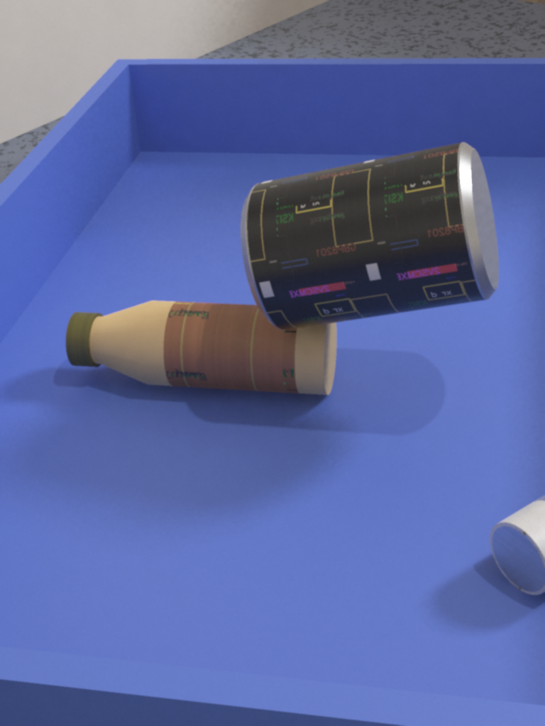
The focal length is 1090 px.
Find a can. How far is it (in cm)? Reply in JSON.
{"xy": [371, 239], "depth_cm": 49.0}
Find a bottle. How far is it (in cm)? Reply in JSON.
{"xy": [205, 347], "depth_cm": 56.6}
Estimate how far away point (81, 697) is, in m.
0.34
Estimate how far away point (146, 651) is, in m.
0.44
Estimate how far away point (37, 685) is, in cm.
34.0
